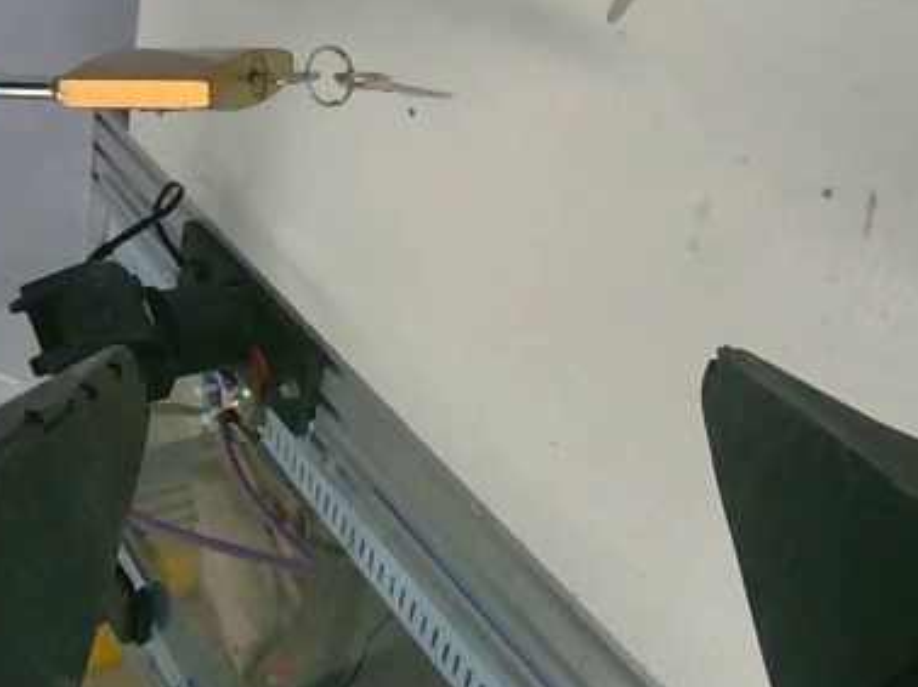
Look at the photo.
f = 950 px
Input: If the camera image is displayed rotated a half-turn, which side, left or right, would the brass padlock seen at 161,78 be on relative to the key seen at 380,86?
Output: right
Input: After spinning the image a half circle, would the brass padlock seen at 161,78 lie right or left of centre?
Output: right
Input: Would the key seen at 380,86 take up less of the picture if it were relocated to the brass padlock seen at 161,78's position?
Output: no
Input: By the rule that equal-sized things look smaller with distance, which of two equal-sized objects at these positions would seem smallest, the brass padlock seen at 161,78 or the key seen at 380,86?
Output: the key
